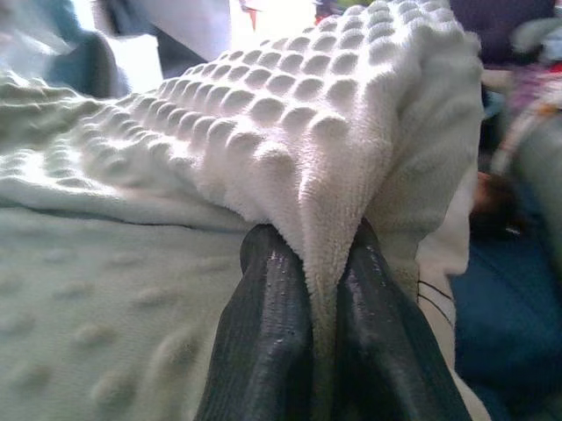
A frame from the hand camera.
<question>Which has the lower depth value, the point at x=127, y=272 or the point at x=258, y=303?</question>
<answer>The point at x=258, y=303.</answer>
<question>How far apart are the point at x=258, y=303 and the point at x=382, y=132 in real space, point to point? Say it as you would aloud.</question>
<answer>Five centimetres.</answer>
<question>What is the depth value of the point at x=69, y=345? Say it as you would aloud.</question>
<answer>Eight centimetres.</answer>
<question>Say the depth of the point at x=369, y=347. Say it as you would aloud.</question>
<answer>Six centimetres.</answer>
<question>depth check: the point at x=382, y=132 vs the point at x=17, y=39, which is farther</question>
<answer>The point at x=17, y=39.</answer>
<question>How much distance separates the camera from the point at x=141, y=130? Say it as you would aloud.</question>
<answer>Fifteen centimetres.</answer>
